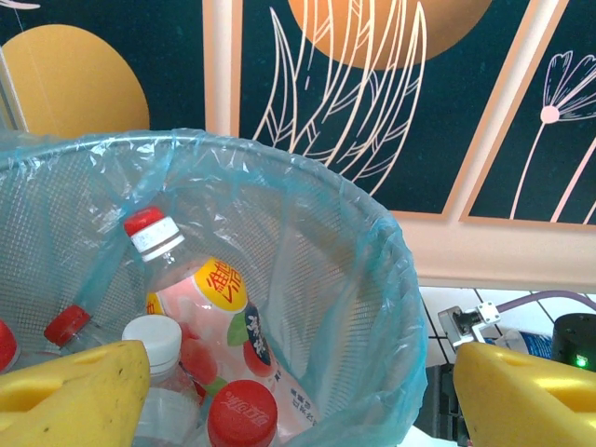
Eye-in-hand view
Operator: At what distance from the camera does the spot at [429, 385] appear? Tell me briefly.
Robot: 33.2 centimeters, roughly.
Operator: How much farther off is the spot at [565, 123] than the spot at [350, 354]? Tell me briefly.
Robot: By about 25.5 centimeters.
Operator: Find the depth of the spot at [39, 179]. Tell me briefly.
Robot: Maybe 24.7 centimeters.
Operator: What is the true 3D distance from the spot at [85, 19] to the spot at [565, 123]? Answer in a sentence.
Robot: It comes to 59.2 centimeters.
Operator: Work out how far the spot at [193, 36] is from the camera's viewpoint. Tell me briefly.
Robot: Approximately 40.0 centimeters.
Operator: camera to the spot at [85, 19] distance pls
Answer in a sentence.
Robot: The spot at [85, 19] sits about 38.5 centimeters away.
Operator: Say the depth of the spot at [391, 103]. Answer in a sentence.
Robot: That's 45.5 centimeters.
